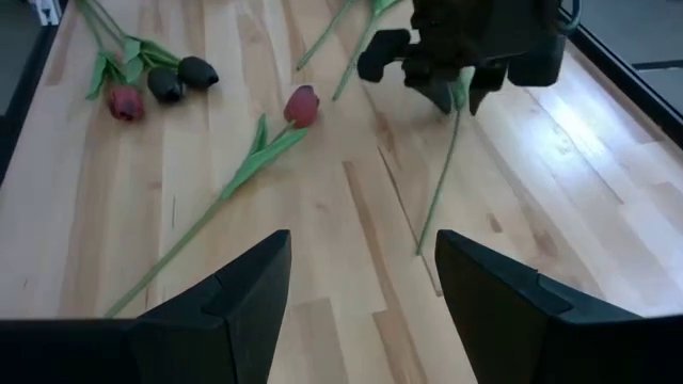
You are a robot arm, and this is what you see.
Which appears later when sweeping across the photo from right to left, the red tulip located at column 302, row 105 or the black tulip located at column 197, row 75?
The black tulip
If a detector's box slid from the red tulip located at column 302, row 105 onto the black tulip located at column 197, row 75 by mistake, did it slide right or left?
Left
